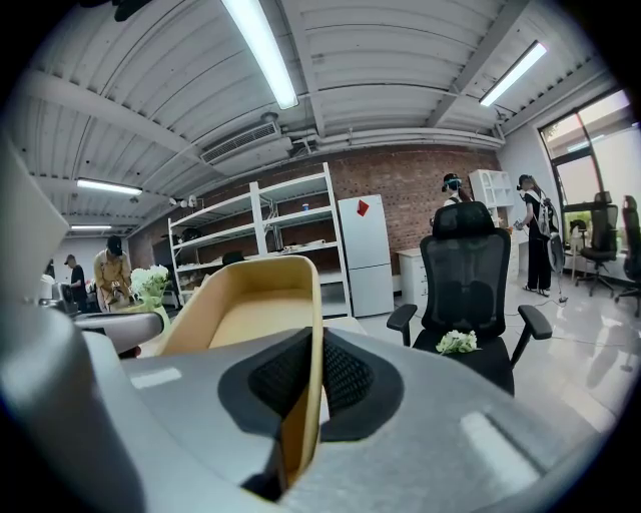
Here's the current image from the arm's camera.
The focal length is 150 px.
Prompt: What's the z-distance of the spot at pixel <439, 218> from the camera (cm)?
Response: Roughly 68.8 cm.

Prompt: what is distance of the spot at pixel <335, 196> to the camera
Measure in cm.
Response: About 225.2 cm from the camera.

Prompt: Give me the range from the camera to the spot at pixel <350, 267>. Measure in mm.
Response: Its depth is about 1716 mm.

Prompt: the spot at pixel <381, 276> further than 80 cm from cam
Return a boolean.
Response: true

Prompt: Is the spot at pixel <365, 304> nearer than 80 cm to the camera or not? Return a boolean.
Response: false

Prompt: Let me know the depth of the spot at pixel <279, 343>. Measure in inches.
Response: 2.7 in from the camera.

